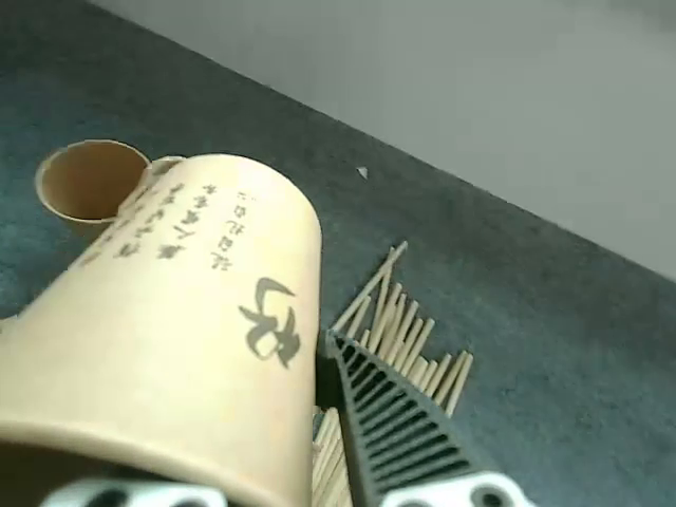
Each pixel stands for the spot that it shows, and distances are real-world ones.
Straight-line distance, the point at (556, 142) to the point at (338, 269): 224 mm.
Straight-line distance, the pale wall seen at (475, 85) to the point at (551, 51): 64 mm.
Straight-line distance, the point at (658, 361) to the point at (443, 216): 234 mm.
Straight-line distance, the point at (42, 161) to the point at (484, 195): 428 mm.
